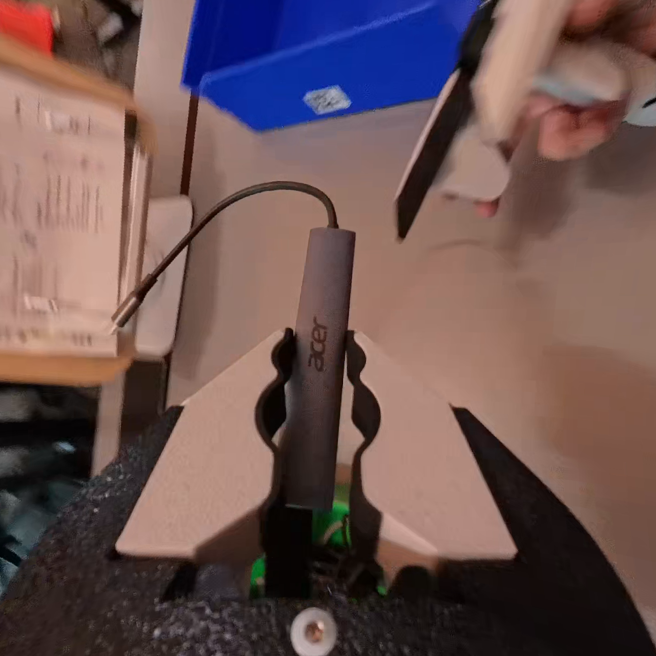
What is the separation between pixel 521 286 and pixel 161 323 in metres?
0.467

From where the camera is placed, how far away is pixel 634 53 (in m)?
0.215

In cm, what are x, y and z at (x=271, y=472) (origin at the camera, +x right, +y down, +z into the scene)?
(-1.2, 3.0, 7.4)

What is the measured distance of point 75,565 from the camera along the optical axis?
0.055m

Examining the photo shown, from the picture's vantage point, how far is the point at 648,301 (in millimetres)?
276

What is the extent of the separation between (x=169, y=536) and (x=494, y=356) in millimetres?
307

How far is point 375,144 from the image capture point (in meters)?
0.420

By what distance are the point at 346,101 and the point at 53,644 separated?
18.20 inches

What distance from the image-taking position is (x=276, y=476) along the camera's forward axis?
0.241 ft

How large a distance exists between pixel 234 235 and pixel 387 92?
23.6 centimetres

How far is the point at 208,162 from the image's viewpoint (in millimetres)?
559

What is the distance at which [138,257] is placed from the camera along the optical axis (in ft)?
1.451

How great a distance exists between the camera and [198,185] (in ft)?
1.846

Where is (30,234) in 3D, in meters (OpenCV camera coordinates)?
(-0.312, -0.094, 0.400)

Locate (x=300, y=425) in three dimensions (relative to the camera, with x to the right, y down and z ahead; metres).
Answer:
(-0.010, 0.035, 0.128)

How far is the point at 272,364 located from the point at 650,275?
0.298 meters

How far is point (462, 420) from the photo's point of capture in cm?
9.1

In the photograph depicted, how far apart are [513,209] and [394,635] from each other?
13.85 inches
